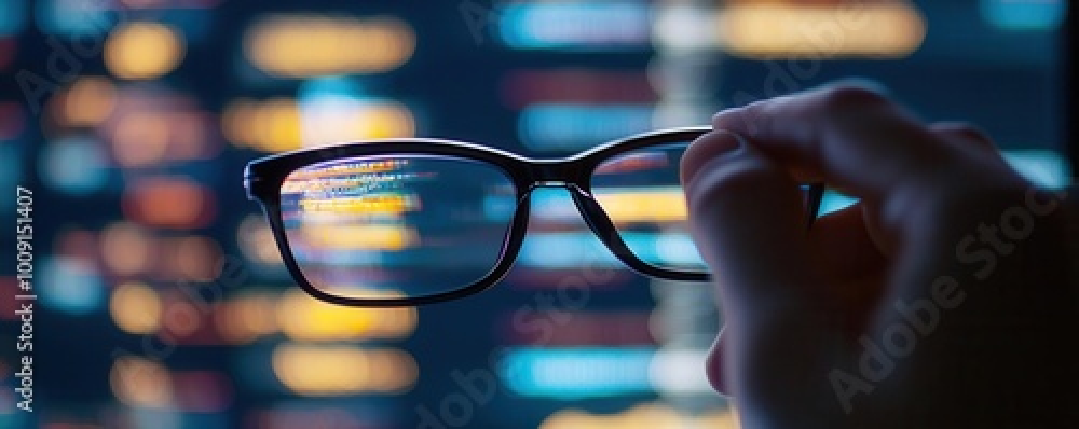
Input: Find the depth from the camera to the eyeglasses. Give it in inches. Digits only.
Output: 18.2
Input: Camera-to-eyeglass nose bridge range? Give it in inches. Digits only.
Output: 17.6
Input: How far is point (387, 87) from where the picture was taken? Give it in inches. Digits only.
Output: 18.8
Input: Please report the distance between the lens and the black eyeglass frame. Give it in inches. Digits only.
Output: 17.7
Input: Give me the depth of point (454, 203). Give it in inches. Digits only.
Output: 18.1
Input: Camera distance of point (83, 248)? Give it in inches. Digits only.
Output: 18.5
